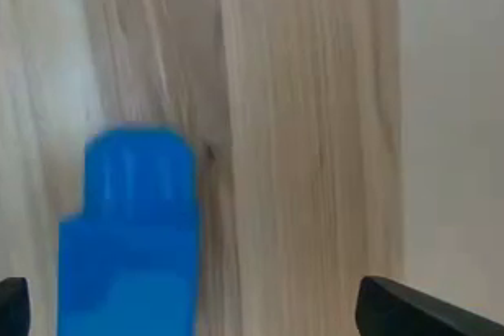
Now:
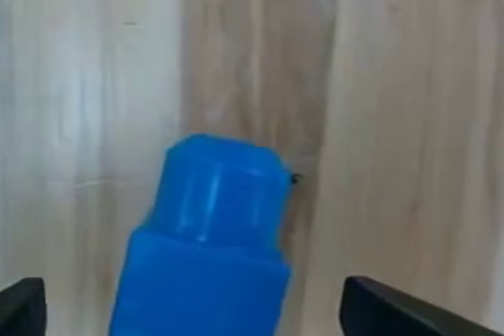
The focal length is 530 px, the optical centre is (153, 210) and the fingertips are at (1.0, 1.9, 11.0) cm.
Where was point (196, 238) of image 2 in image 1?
[120, 219]
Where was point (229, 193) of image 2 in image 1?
[143, 176]
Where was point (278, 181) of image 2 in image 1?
[180, 160]
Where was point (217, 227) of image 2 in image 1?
[137, 207]
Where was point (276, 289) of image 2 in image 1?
[190, 251]
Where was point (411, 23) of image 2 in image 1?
[288, 0]
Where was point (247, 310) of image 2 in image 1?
[169, 273]
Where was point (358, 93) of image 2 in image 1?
[252, 67]
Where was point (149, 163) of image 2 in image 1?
[79, 161]
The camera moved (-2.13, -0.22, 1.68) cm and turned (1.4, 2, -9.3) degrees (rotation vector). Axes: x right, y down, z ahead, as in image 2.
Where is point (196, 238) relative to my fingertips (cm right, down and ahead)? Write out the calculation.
In image 1: (120, 219)
Lens distortion: small
Without the rotation = (120, 219) rotated by (-1.4, -2, 9.3) degrees = (99, 225)
Parallax in x = 99 − 196 = -97 px
Pixels from centre = 99 − 153 = -54 px
Depth = (focal length × move right − pixels from centre × move ahead) / parallax = (530 × (-2.13) − (-54) × 1.68) / (-97) = (-1128.9 − (-90.72)) / (-97) = -1038.18 / (-97) = 10.7 cm
Right of the camera = (x − centre x) × depth / focal length = (196 − 153) × 10.7 / 530 = 0.9 cm
Down from the camera = (y − centre y) × depth / focal length = (238 − 210) × 10.7 / 530 = 0.6 cm
From the fingertips = (right, down, depth) − fingertips = (0.9, 0.6, 10.7) − (1.0, 1.9, 11.0) = (-0.1, -1.3, -0.3) cm
Would closing now pinch that exact spot? maybe
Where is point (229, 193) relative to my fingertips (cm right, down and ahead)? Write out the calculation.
In image 1: (143, 176)
Lens distortion: small
Without the rotation = (143, 176) rotated by (-1.4, -2, 9.3) degrees = (129, 186)
Parallax in x = 129 − 229 = -100 px
Pixels from centre = 129 − 153 = -24 px
Depth = (focal length × move right − pixels from centre × move ahead) / parallax = (530 × (-2.13) − (-24) × 1.68) / (-100) = (-1128.9 − (-40.32)) / (-100) = -1088.58 / (-100) = 10.9 cm
Right of the camera = (x − centre x) × depth / focal length = (229 − 153) × 10.9 / 530 = 1.6 cm
Down from the camera = (y − centre y) × depth / focal length = (193 − 210) × 10.9 / 530 = -0.3 cm
From the fingertips = (right, down, depth) − fingertips = (1.6, -0.3, 10.9) − (1.0, 1.9, 11.0) = (0.6, -2.2, -0.1) cm
Would closing now pinch that exact spot? no
